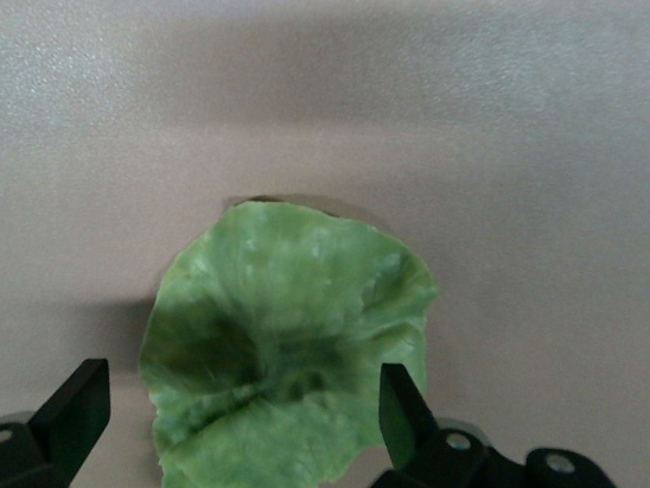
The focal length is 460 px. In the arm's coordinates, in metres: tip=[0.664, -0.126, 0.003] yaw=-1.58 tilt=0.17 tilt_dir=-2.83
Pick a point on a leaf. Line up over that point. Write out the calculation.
Leaf: at (288, 349)
Spot straight below the gripper: (245, 385)
Error right in the image: about 0.016 m
Error up in the image: about 0.015 m
Image right, in the arm's axes = (cos(yaw), sin(yaw)) = (cos(-1.58), sin(-1.58)) = (-0.009, -1.000)
Image up, in the arm's axes = (-sin(yaw), cos(yaw)) = (1.000, -0.009)
Move = error right * image right + error up * image up = 0.016 * (-0.009, -1.000) + 0.015 * (1.000, -0.009) = (0.015, -0.016) m
Goal = tip + move = (0.664, -0.126) + (0.015, -0.016) = (0.679, -0.142) m
Length of the move = sqrt(0.015^2 + (-0.016)^2) = 0.022 m
Lined up before moving (within 0.02 m)? 0.022 >= 0.02, so no
